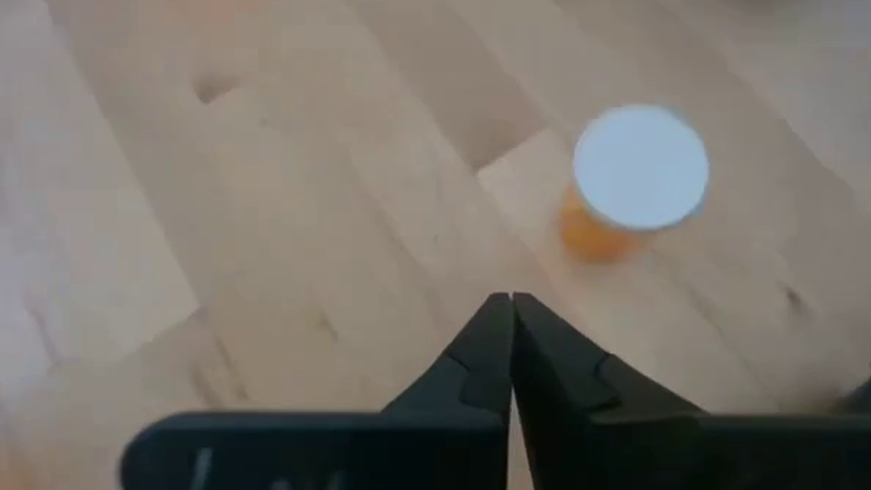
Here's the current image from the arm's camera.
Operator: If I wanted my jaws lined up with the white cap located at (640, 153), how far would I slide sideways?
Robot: 4.8cm right.
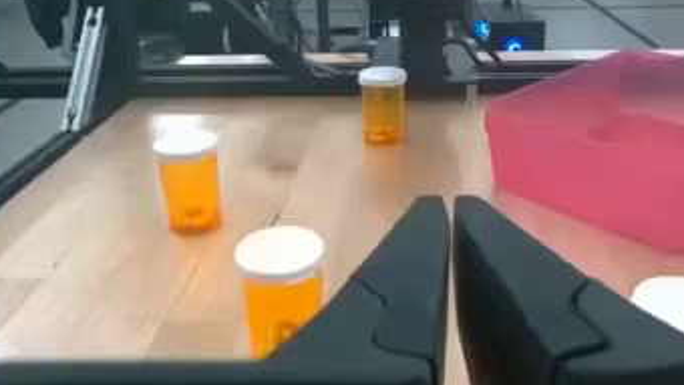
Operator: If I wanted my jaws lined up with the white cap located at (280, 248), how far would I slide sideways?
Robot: 6.8cm left.
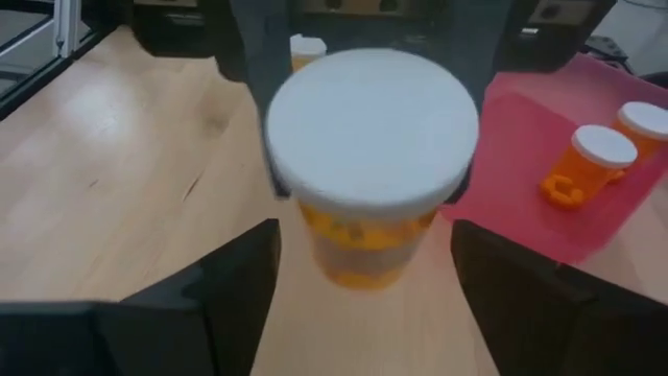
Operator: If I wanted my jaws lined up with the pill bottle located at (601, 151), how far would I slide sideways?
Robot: 20.2cm right.
